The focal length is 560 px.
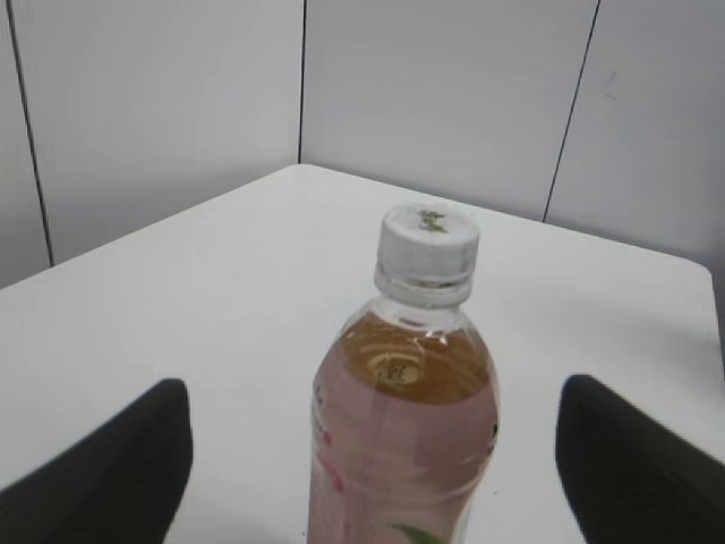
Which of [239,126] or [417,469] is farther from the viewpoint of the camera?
[239,126]

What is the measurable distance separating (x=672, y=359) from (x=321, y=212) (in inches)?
16.67

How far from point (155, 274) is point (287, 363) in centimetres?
18.7

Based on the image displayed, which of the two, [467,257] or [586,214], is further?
[586,214]

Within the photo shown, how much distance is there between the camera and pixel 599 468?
0.319 ft

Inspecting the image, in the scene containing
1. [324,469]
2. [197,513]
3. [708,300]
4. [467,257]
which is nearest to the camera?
[467,257]

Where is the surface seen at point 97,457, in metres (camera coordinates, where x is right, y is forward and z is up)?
(-0.039, 0.084, -0.030)

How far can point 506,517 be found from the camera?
0.33 metres

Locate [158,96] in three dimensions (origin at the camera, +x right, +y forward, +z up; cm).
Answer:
(-23.9, 65.6, 18.3)

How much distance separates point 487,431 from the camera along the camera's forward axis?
0.544ft

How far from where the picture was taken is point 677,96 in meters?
0.64

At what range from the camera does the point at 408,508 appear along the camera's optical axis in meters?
0.17

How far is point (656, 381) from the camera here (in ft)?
1.52

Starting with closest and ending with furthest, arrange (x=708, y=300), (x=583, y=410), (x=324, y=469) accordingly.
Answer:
(x=583, y=410), (x=324, y=469), (x=708, y=300)

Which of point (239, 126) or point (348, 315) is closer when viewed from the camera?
point (348, 315)

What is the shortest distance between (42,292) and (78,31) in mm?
261

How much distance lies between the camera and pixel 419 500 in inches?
6.43

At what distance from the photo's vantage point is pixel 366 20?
0.76 metres

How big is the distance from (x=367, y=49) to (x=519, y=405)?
546 mm

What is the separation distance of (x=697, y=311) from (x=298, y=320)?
0.40m

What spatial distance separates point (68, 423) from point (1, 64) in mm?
340

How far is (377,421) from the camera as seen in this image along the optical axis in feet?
0.52

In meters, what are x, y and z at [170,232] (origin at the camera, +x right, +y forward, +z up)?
(-0.216, 0.629, 0.023)
